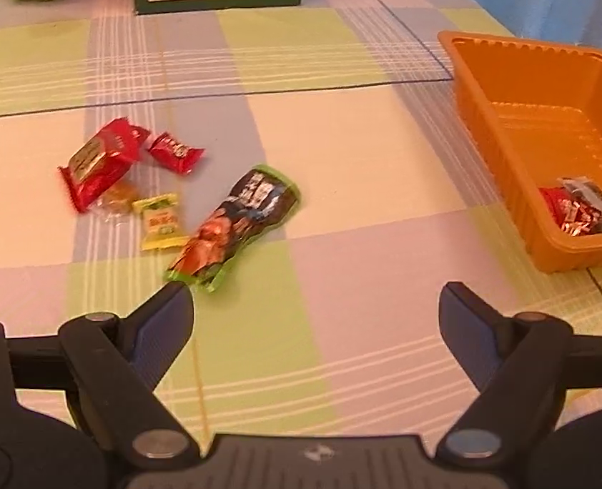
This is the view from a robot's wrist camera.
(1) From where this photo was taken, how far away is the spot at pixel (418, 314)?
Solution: 13.2 in
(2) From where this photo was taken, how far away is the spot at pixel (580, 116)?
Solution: 20.1 in
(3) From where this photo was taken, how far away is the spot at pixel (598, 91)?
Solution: 19.4 in
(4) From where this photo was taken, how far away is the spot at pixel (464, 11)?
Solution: 25.8 in
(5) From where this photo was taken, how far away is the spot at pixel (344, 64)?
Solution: 20.5 in
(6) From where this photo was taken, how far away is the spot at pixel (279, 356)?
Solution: 12.2 in
